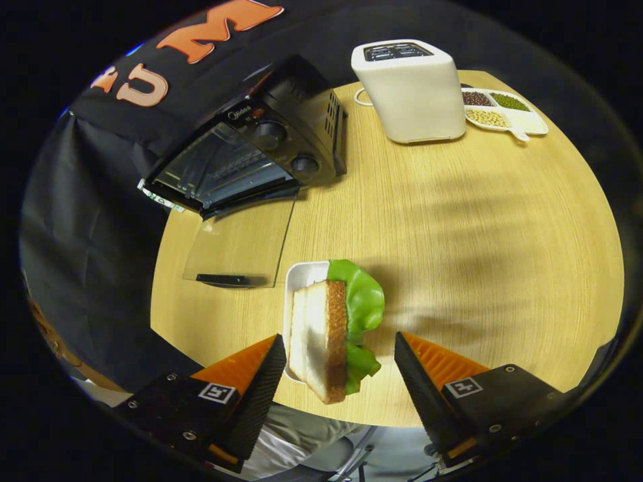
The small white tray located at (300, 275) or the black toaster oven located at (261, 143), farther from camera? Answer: The small white tray.
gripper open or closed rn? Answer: It's open, with a gap between the two fingers.
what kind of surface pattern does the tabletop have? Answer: It has a light wood grain pattern.
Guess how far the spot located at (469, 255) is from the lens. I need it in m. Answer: 0.189 m.
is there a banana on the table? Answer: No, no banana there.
